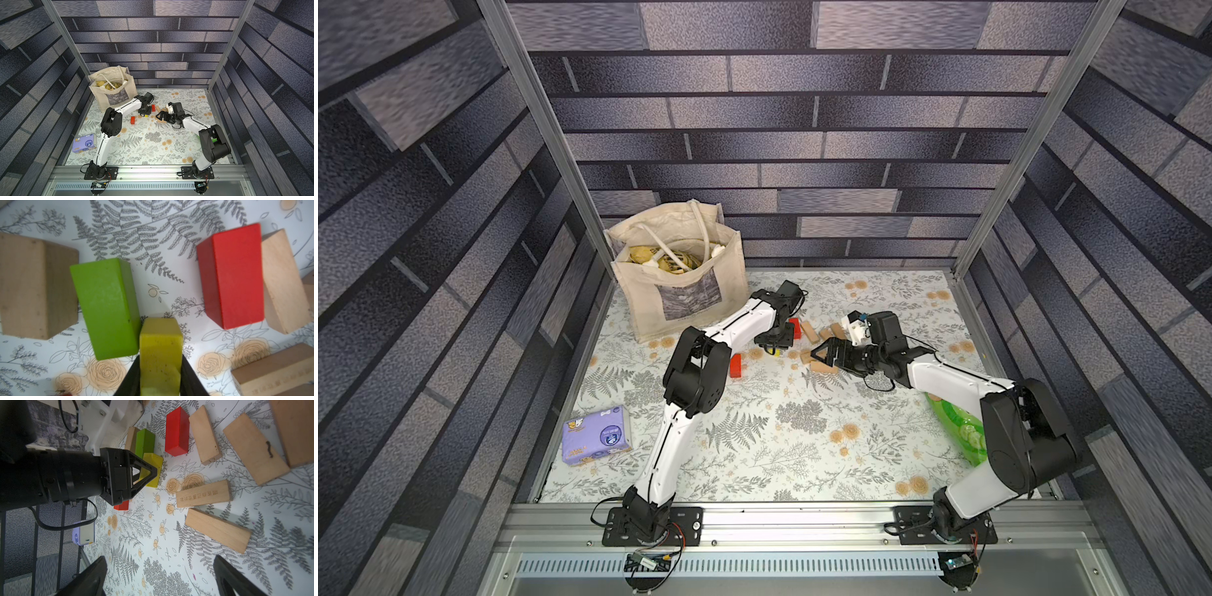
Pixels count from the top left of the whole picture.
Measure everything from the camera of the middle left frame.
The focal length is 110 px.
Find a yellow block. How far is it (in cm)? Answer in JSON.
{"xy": [160, 344], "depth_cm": 7.2}
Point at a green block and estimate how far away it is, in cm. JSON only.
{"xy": [105, 308], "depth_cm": 6.9}
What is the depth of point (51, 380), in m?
0.113
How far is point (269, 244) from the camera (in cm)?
7.8
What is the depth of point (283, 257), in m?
0.080
